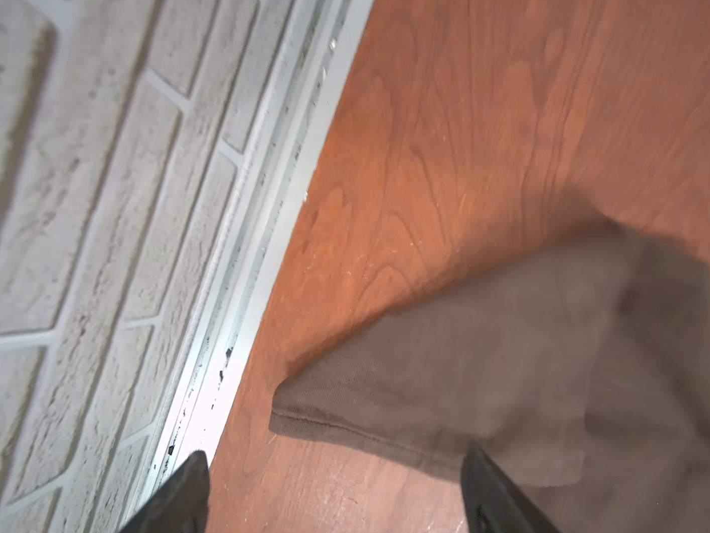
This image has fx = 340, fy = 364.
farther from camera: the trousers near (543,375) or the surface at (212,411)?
Between the trousers near (543,375) and the surface at (212,411), the greater distance from the camera belongs to the surface at (212,411).
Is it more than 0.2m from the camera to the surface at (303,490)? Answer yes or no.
yes
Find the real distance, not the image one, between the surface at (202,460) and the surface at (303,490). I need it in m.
The real-world distance between the surface at (202,460) and the surface at (303,490) is approximately 0.224m.
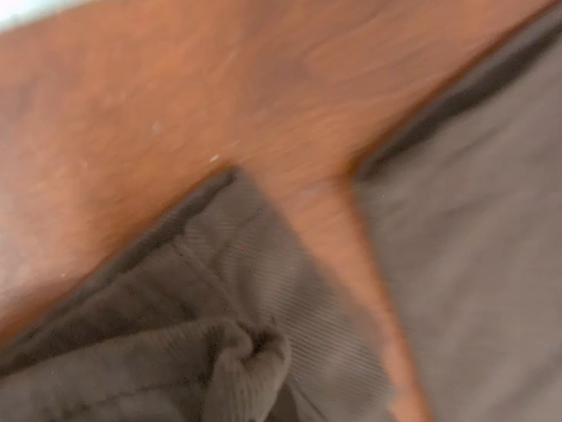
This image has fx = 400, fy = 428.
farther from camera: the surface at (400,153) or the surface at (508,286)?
Between the surface at (400,153) and the surface at (508,286), the greater distance from the camera belongs to the surface at (508,286).
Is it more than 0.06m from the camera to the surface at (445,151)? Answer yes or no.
yes
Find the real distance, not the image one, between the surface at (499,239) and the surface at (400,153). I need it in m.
The real-world distance between the surface at (499,239) and the surface at (400,153) is approximately 0.056m.
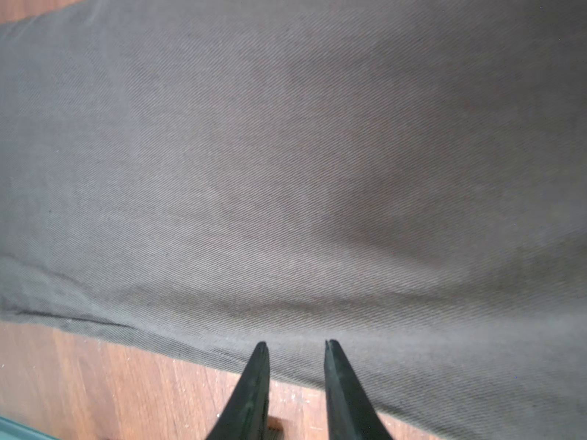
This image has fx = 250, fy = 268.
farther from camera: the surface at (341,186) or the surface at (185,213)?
Between the surface at (341,186) and the surface at (185,213), the greater distance from the camera belongs to the surface at (185,213).
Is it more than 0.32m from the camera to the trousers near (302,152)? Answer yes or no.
no
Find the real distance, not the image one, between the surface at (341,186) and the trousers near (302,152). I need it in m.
The real-world distance between the surface at (341,186) and the trousers near (302,152) is approximately 0.027m.
